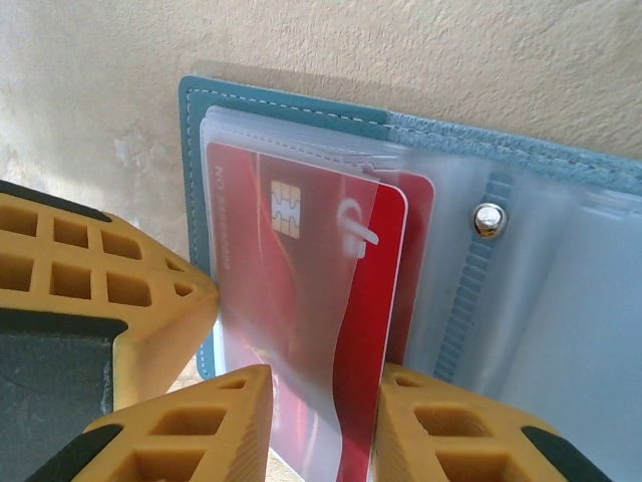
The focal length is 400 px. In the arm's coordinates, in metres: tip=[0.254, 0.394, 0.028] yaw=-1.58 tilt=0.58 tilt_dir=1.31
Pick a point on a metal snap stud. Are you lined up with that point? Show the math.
Metal snap stud: at (489, 219)
Where the gripper would land: (321, 381)
Offset right in the image ≈ 0.031 m
Offset up in the image ≈ 0.042 m
Image right, in the arm's axes = (cos(yaw), sin(yaw)) = (cos(-1.58), sin(-1.58)) = (-0.009, -1.000)
Image up, in the arm's axes = (-sin(yaw), cos(yaw)) = (1.000, -0.009)
Move = offset right · image right + offset up · image up = 0.031 · (-0.009, -1.000) + 0.042 · (1.000, -0.009) = (0.042, -0.031) m
Target = tip + move = (0.254, 0.394) + (0.042, -0.031) = (0.296, 0.363) m
Distance to move = √(0.042² + (-0.031)²) = 0.052 m
Lined up (within 0.02 m)? 0.052 ≥ 0.02, so no
